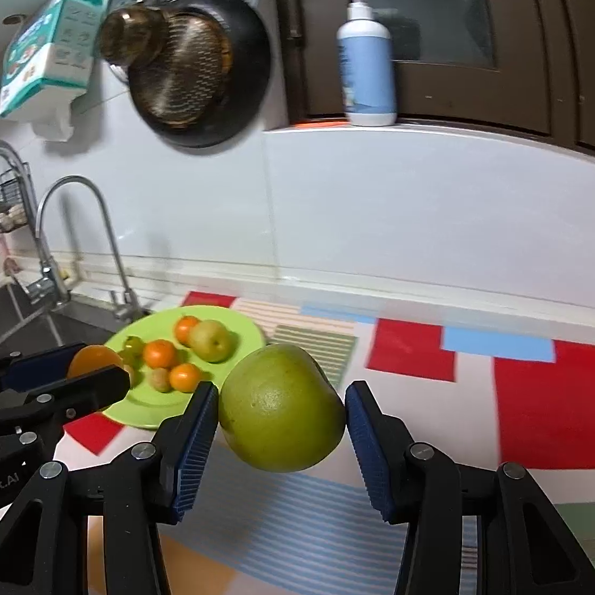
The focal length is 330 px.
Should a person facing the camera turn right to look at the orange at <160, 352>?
Yes.
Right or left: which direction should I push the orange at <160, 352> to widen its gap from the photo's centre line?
Left.
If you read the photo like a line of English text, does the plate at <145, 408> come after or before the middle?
Before.
